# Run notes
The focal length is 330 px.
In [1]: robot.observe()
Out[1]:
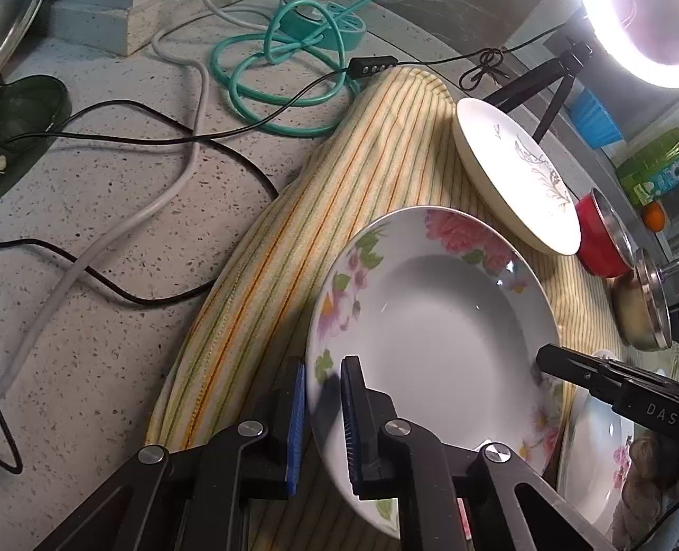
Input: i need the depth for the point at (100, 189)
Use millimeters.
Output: 159
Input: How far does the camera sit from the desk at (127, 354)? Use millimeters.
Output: 136
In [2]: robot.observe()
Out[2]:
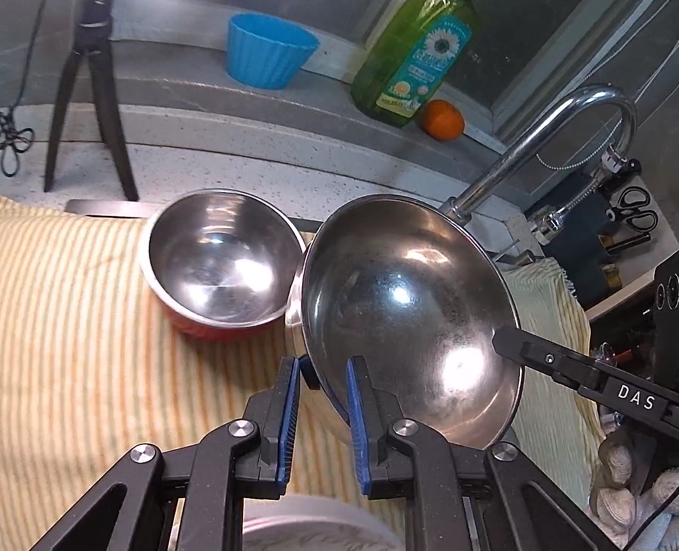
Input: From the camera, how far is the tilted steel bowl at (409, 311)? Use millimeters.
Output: 194
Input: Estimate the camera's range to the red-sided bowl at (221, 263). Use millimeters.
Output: 230
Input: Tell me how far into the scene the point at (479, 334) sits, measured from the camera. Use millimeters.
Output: 192
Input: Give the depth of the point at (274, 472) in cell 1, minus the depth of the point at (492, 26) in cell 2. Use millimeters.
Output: -331
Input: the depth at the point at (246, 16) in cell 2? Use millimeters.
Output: 287
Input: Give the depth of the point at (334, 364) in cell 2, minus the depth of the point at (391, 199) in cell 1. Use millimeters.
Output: -53
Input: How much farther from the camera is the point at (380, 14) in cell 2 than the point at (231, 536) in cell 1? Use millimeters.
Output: 316
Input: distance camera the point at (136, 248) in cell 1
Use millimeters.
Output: 157
